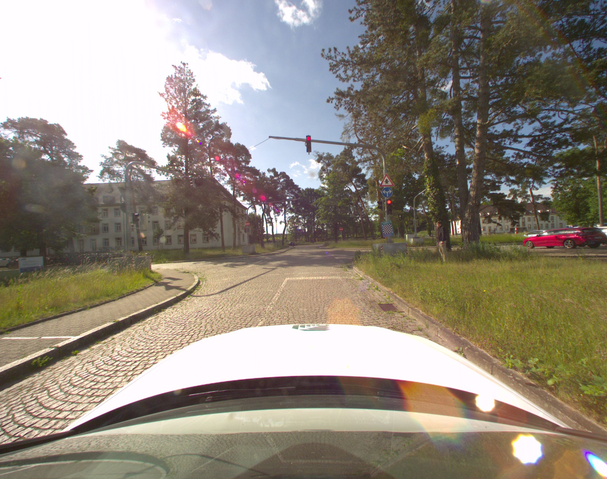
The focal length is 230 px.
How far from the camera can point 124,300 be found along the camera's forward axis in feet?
21.4

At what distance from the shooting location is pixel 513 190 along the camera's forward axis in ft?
229

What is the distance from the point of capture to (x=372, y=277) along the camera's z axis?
26.6 feet

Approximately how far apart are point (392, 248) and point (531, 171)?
8.81 m

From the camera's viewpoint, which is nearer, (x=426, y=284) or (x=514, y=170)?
(x=426, y=284)

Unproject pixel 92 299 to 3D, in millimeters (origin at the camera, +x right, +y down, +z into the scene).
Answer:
(-6046, 1700, 6384)

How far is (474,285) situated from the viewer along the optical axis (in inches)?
191

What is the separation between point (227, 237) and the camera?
2086 inches

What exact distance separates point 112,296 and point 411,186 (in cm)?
4290

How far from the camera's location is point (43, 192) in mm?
21814

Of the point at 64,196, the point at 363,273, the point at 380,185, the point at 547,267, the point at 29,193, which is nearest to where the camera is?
the point at 547,267

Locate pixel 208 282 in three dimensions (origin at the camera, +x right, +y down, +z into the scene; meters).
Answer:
(-4.53, 1.99, 10.40)

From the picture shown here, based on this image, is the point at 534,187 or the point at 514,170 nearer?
the point at 514,170

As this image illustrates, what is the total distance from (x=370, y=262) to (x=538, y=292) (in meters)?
6.05

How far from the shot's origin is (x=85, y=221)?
87.0 ft

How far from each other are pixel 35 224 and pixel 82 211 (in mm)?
3701

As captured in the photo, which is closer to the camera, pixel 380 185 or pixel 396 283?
pixel 396 283

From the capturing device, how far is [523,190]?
7088cm

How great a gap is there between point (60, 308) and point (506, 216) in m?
42.2

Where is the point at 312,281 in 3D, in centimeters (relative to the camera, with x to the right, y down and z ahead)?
(18, 158, 839)

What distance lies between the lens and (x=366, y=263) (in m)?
10.5

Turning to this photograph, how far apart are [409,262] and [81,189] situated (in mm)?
37261

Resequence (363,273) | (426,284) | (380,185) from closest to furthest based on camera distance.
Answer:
(426,284) → (363,273) → (380,185)
